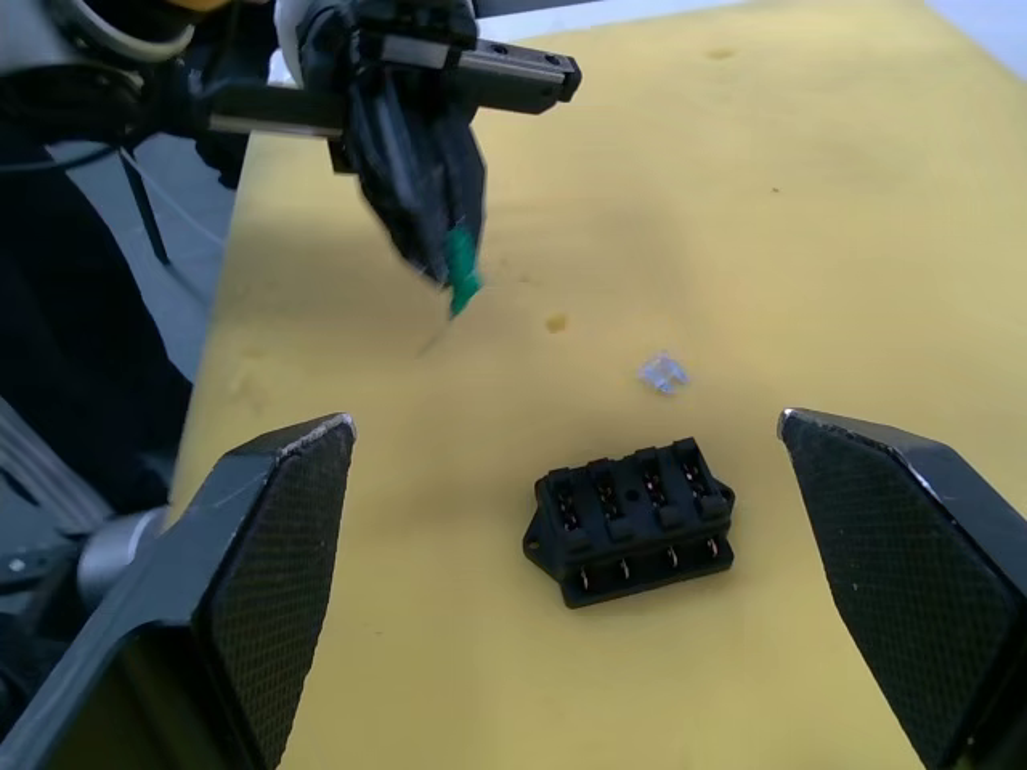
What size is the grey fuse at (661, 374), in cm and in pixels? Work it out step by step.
Physical size ≈ 1.9 cm
Opposite edges: (649, 359), (675, 390)
Apparent size = sqrt((675 - 649)^2 + (390 - 359)^2) = 40 px
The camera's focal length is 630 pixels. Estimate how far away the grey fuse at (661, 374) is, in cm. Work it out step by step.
Depth = focal length * physical size / apparent size = 630 * 1.9 / 40 = 29.9 cm
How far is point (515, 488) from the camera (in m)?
0.263
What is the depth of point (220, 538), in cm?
6.3
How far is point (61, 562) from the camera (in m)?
0.402
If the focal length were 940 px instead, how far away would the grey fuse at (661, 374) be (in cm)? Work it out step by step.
Depth = focal length * physical size / apparent size = 940 * 1.9 / 40 = 44.6 cm
